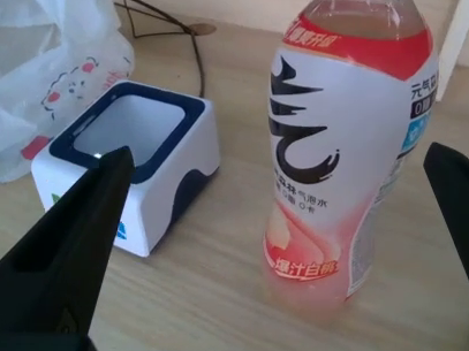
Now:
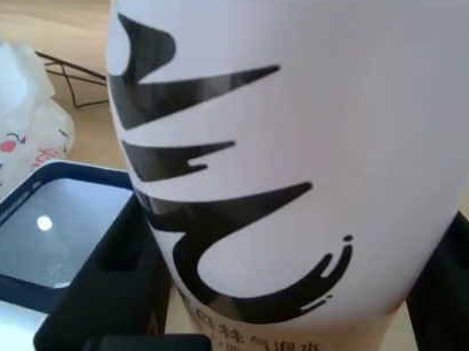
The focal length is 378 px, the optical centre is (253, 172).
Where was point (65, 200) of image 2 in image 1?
[132, 111]
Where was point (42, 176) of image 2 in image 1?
[116, 92]
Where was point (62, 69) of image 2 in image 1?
[124, 1]
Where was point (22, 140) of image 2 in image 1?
[97, 64]
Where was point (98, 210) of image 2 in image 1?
[156, 120]
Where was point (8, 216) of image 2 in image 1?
[94, 119]
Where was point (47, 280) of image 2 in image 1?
hidden
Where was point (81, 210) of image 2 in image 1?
[144, 119]
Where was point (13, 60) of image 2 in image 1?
out of view
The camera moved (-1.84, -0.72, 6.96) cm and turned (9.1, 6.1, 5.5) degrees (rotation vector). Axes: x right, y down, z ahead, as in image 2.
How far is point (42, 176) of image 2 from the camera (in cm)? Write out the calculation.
Match in image 1: (116, 92)
Lens distortion: small
Corrected for the turn = (116, 92) rotated by (-9.1, -6.1, -5.5) degrees = (67, 167)
Disparity in x = 67 - 42 = 25 px
Pixels from centre = 67 - 253 = -186 px
Depth = (focal length · move right - pixels from centre · move ahead) / disparity = (378 · (-1.84) - (-186) · 6.96) / 25 = (-695.52 - (-1294.56)) / 25 = 599.04 / 25 = 24.0 cm
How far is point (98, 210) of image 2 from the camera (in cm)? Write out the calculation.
Match in image 1: (156, 120)
Lens distortion: small
Corrected for the turn = (156, 120) rotated by (-9.1, -6.1, -5.5) degrees = (111, 191)
Disparity in y = 191 - 210 = -19 px
Pixels from centre = 191 - 172 = 19 px
Depth = (focal length · move down - pixels from centre · move ahead) / disparity = (378 · (-0.72) - 19 · 6.96) / (-19) = (-272.16 - 132.24) / (-19) = -404.4 / (-19) = 21.3 cm
